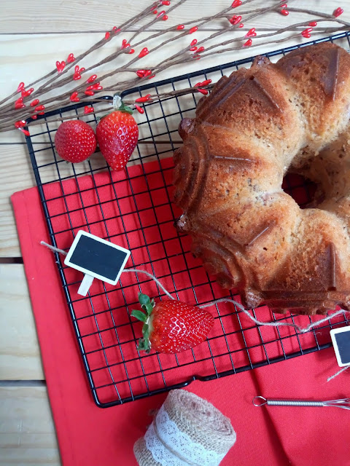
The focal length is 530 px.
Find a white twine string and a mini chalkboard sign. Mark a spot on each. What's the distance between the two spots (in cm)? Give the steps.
White twine string: pixel (226, 300), depth ≈ 40.5 cm
Mini chalkboard sign: pixel (96, 260), depth ≈ 39.9 cm
Difference across the image ≈ 10.2 cm
Depth difference = 40.5 − 39.9 = 0.6 cm
Distance = √(difference across the image² + depth difference²) = √(10.2² + 0.6²) = 10.2 cm
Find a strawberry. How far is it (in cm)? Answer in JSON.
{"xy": [171, 325], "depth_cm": 38.1}
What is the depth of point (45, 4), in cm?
42.4
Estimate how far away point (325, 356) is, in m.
0.422
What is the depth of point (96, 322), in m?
0.417
